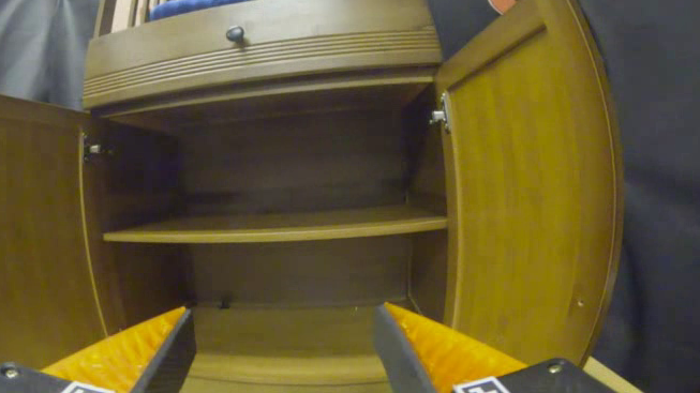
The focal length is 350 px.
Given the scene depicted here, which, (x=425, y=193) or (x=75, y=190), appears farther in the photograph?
(x=425, y=193)

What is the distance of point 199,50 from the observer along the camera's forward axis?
416 millimetres

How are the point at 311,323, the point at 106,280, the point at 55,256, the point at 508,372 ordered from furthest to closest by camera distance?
the point at 311,323, the point at 106,280, the point at 55,256, the point at 508,372

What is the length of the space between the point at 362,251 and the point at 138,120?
65.1 centimetres

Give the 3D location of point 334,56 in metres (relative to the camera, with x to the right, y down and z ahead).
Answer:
(-0.014, -0.212, 0.425)

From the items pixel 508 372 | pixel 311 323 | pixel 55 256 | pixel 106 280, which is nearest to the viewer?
pixel 508 372

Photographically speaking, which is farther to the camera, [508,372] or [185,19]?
[185,19]

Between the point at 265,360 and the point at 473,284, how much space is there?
0.482 m

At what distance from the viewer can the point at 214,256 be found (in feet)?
2.887

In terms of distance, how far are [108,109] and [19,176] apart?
0.636 ft

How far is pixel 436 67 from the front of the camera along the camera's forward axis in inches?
17.25

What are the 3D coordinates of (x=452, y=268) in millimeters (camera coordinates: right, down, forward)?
(147, 114, 459)

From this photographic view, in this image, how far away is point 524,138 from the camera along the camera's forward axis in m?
0.265

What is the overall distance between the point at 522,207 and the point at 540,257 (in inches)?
2.16

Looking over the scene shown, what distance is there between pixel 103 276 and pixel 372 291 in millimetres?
684

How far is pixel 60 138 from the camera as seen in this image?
0.360 metres

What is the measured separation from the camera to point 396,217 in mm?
557

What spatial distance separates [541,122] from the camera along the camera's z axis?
0.234 m

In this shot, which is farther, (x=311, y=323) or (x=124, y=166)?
(x=311, y=323)

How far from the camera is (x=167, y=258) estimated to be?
724mm

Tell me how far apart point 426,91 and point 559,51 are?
32.9cm

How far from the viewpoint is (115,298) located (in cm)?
48.8

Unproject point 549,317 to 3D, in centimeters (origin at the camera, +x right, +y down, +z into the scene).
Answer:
(16.5, 11.1, 22.8)
